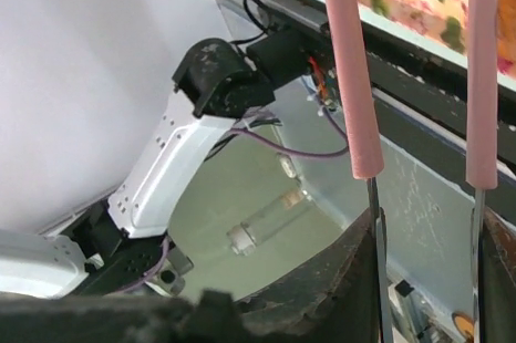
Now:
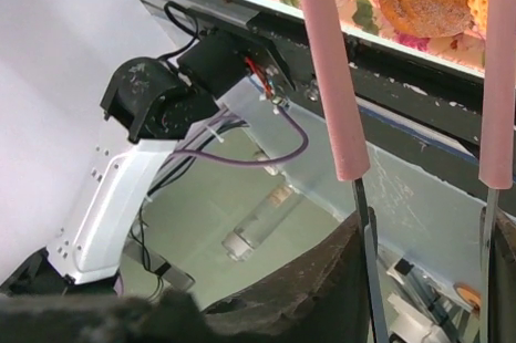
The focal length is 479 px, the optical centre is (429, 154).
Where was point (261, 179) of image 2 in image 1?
[276, 181]
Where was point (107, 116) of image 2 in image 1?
[177, 89]
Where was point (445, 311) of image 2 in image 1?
[432, 342]
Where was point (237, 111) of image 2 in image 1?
[274, 108]
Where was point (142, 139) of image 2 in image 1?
[205, 115]
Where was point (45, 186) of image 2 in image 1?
[81, 143]
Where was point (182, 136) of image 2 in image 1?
[239, 117]
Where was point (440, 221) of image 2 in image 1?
[460, 244]
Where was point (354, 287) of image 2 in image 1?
on the gripper
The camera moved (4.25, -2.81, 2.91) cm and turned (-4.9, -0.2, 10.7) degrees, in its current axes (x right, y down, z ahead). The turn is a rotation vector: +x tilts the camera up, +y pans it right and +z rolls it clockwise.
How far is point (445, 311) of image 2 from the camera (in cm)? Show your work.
Match in image 1: (432, 342)
Lens distortion: small
Without the rotation = (432, 342) rotated by (4.9, 0.2, -10.7) degrees = (464, 293)
Shift in x = 464 − 445 = 19 px
Pixels from centre = 464 − 429 = 35 px
Depth = (focal length × move right − pixels from centre × move ahead) ÷ shift = (479 × 4.25 − 35 × 2.91) ÷ 19 = (2035.75 − 101.85) ÷ 19 = 1933.9 ÷ 19 = 101.8 cm
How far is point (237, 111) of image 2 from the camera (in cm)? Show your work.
Match in image 1: (274, 108)
Lens distortion: small
Without the rotation = (274, 108) rotated by (4.9, 0.2, -10.7) degrees = (265, 96)
Shift in x = 265 − 237 = 28 px
Pixels from centre = 265 − 429 = -164 px
Depth = (focal length × move right − pixels from centre × move ahead) ÷ shift = (479 × 4.25 − (-164) × 2.91) ÷ 28 = (2035.75 − (-477.24)) ÷ 28 = 2512.99 ÷ 28 = 89.7 cm
